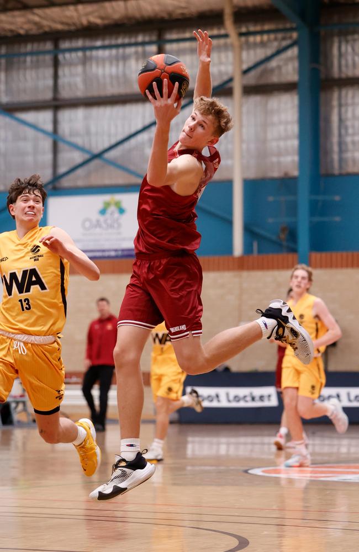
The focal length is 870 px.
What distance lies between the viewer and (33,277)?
5.97 metres

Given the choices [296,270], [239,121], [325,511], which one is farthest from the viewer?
[239,121]

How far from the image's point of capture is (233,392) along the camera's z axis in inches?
654

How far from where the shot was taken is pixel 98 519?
18.3 ft

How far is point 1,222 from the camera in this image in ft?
72.3

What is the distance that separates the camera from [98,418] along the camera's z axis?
14516mm

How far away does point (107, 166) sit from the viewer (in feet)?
71.0

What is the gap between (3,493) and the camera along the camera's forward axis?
6.82 metres

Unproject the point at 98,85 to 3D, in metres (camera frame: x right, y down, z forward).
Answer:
(-2.04, -4.81, 21.83)

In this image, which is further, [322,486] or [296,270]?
[296,270]

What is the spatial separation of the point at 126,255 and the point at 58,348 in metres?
14.9

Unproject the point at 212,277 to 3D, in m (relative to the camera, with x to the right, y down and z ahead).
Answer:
(0.76, 0.03, 20.08)

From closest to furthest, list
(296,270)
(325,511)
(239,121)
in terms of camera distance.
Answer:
(325,511), (296,270), (239,121)

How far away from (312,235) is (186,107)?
432 cm

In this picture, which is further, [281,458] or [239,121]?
[239,121]

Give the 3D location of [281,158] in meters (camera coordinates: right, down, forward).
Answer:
(2.39, -2.74, 20.20)

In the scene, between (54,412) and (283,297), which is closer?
(54,412)

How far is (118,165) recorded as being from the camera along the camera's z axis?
70.3 ft

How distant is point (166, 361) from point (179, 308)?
468cm

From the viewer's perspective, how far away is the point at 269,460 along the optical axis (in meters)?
9.79

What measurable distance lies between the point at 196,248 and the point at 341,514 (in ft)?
6.48

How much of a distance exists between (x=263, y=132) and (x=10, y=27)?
730 cm

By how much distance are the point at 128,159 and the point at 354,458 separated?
1312cm
